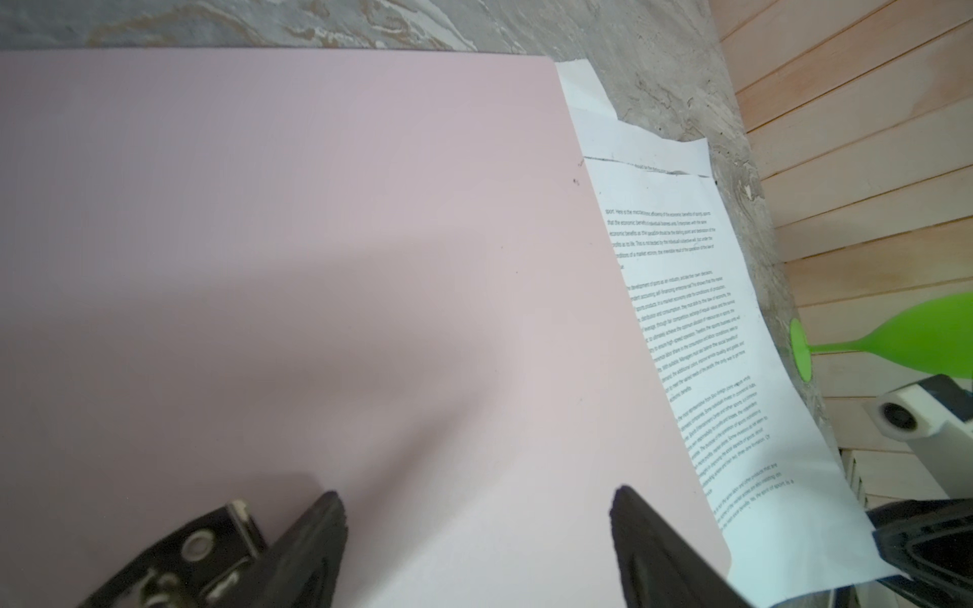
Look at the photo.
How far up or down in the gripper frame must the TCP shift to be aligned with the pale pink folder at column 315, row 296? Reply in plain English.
Around 0.046 m up, I think.
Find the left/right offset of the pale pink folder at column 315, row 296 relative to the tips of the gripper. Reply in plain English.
It's 0.047 m left.
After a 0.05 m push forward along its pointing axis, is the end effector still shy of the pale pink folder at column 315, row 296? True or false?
False.
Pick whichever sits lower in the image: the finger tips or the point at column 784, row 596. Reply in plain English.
In the image, the point at column 784, row 596 appears lower than the finger tips.
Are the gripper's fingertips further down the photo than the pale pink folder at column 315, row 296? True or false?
True.
